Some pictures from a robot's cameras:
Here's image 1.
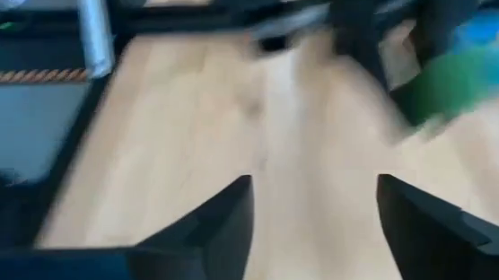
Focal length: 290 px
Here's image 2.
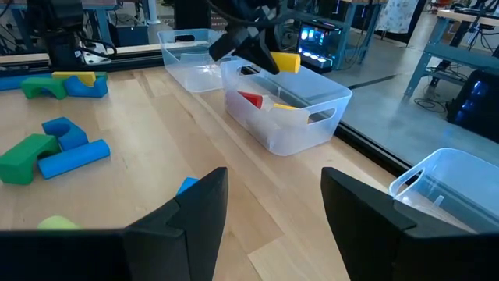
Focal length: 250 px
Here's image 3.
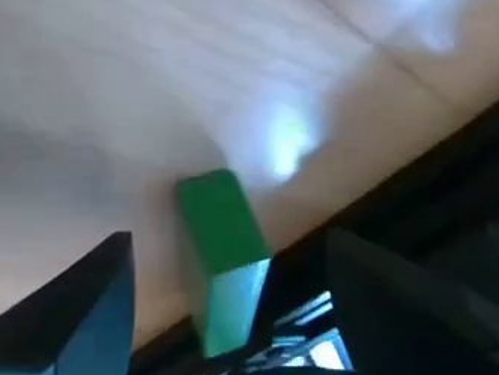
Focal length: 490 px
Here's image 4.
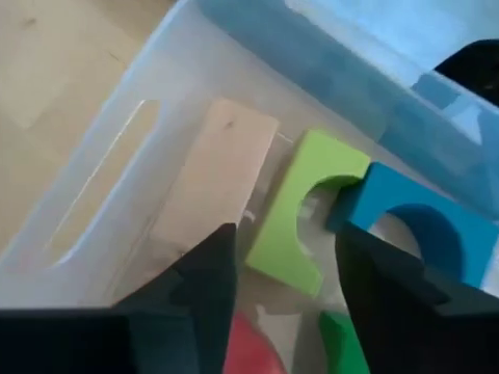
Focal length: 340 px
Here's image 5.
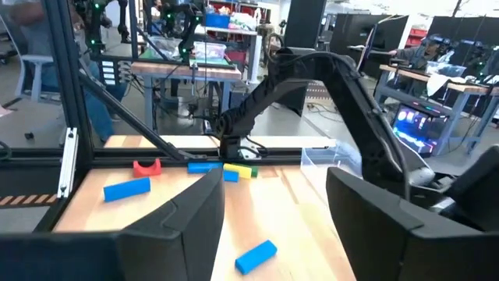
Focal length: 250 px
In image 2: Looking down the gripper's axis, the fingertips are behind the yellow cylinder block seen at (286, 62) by 32.6 centimetres.
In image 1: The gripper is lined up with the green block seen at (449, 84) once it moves 6.8 centimetres to the right and 3.3 centimetres up.
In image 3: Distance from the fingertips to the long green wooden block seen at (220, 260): 0.6 centimetres.
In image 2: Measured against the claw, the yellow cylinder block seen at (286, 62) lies right.
